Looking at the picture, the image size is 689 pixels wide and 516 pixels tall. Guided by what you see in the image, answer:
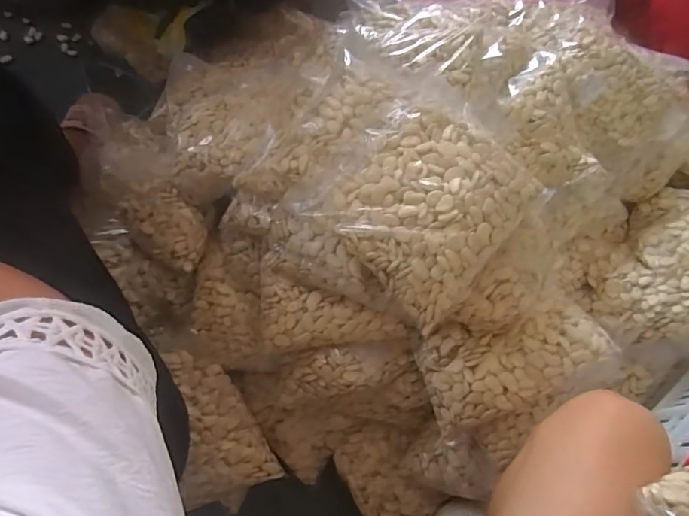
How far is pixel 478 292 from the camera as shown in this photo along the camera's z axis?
54.7 cm

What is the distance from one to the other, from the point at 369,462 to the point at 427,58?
0.554 m

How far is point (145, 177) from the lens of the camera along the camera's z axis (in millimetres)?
708

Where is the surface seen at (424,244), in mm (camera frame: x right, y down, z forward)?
(84, -15, 512)

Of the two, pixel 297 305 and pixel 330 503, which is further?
pixel 330 503

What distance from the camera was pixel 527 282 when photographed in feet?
1.881

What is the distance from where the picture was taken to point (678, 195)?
0.735 m

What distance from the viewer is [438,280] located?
0.514 m

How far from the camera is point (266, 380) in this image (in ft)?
2.283

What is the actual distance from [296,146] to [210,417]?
37.2 cm

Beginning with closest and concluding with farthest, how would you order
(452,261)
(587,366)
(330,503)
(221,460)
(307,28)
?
(452,261) < (587,366) < (221,460) < (330,503) < (307,28)

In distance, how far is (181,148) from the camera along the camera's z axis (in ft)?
2.263

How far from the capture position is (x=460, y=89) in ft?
2.052

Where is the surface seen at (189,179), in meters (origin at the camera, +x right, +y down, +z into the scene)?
(-0.214, -0.109, 0.683)

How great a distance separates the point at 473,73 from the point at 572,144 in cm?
16.4

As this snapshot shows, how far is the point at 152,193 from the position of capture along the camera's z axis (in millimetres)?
705

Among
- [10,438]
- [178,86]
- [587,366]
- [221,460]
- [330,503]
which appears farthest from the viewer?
[178,86]

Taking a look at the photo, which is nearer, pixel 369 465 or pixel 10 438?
pixel 10 438

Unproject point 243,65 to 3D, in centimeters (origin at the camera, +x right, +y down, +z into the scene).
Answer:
(-16.5, -31.6, 81.0)

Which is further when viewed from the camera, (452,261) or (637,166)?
(637,166)

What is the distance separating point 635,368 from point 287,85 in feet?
2.068

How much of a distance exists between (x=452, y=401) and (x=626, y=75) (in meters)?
0.522

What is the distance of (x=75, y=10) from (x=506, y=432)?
1.163 m
